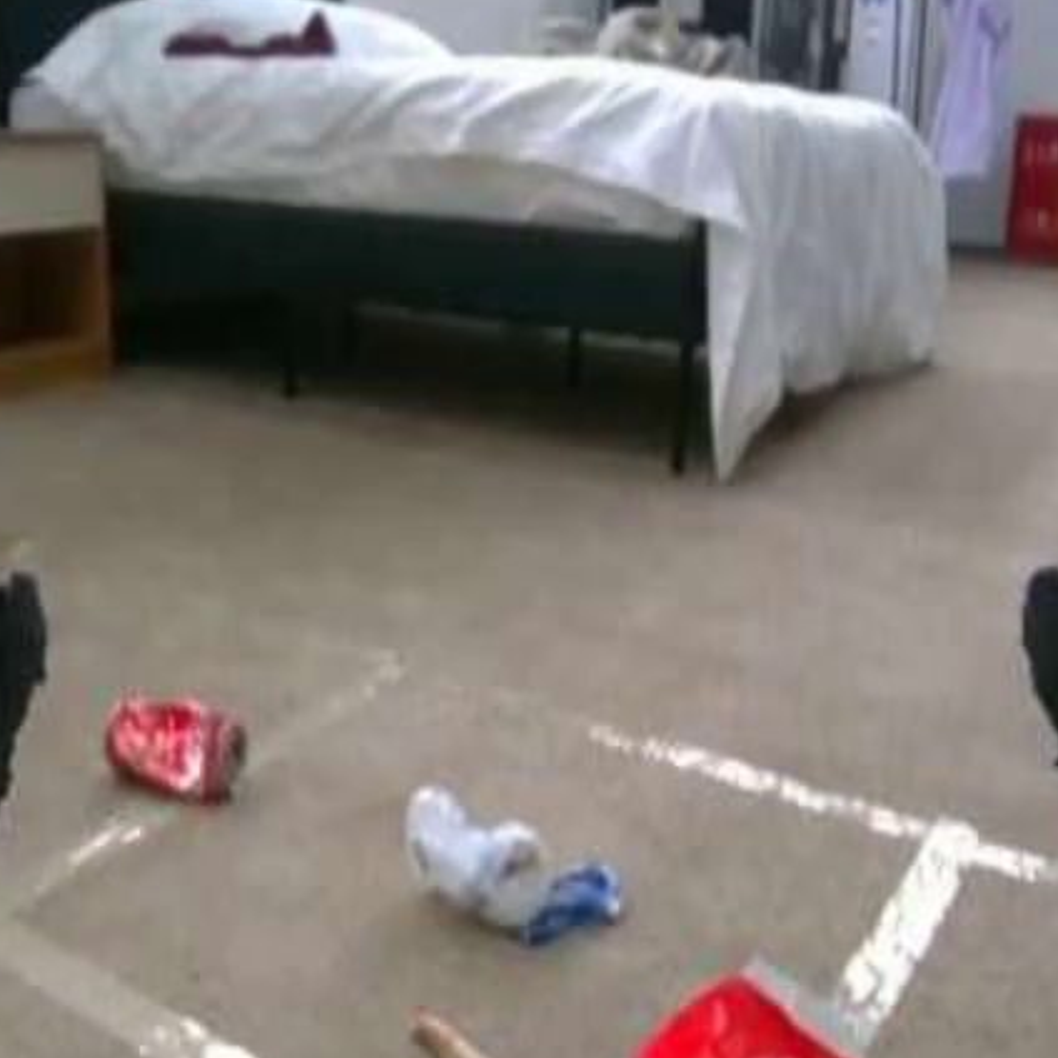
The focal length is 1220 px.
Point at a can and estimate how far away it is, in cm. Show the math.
Location: (175, 749)
Opposite edges: (107, 731), (242, 765)
Size in pixels = √((242 - 107)² + (765 - 731)²) = 139 px
Physical size ≈ 14.1 cm
Depth = focal length × physical size / size in pixels = 1220 × 14.1 / 139 = 123.8 cm
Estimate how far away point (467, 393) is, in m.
2.949
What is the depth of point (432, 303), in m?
2.581
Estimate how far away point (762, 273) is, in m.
2.205
